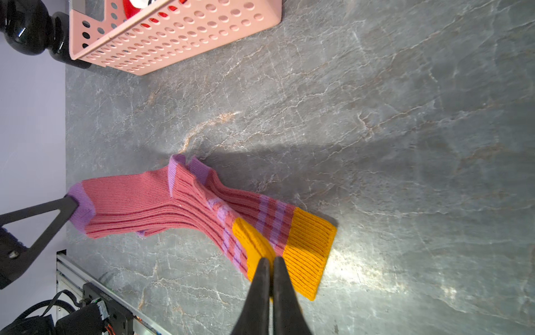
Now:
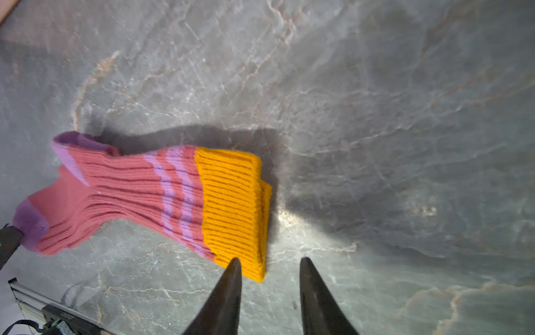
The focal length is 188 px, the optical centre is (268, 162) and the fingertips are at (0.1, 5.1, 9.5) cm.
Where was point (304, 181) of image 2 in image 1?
[363, 231]
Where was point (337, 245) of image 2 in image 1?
[381, 285]
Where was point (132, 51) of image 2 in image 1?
[250, 114]
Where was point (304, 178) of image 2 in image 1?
[363, 229]
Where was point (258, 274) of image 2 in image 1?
[313, 294]
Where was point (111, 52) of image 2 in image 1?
[234, 110]
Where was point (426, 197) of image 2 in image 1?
[454, 263]
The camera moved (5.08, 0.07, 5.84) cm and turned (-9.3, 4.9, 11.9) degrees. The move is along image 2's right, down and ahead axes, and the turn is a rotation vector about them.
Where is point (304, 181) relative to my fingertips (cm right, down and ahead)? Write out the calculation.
In image 1: (363, 231)
Lens distortion: small
Corrected for the turn = (363, 231) rotated by (9.3, -4.9, -11.9) degrees = (349, 179)
Parallax in x = 349 − 304 = 45 px
Pixels from centre = 349 − 268 = 81 px
Depth = (focal length × move right − pixels from centre × move ahead) ÷ parallax = (188 × 5.08 − 81 × 5.84) ÷ 45 = (955.04 − 473.04) ÷ 45 = 482 ÷ 45 = 10.7 cm
Right of the camera = (x − centre x) × depth ÷ focal length = (304 − 268) × 10.7 ÷ 188 = 2.0 cm
Down from the camera = (y − centre y) × depth ÷ focal length = (181 − 162) × 10.7 ÷ 188 = 1.1 cm
From the fingertips = (right, down, depth) − fingertips = (2.0, 1.1, 10.7) − (0.1, 5.1, 9.5) = (1.9, -4.0, 1.2) cm
Between the fingers? no
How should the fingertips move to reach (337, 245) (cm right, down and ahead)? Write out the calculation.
In image 1: (381, 285)
Lens distortion: small
Corrected for the turn = (381, 285) rotated by (9.3, -4.9, -11.9) degrees = (370, 220)
Parallax in x = 370 − 337 = 33 px
Pixels from centre = 370 − 268 = 102 px
Depth = (focal length × move right − pixels from centre × move ahead) ÷ parallax = (188 × 5.08 − 102 × 5.84) ÷ 33 = (955.04 − 595.68) ÷ 33 = 359.36 ÷ 33 = 10.9 cm
Right of the camera ≈ 4.0 cm
Down from the camera ≈ 4.5 cm
From the fingertips = (right, down, depth) − fingertips = (4.0, 4.5, 10.9) − (0.1, 5.1, 9.5) = (3.9, -0.6, 1.4) cm
Between the fingers? no
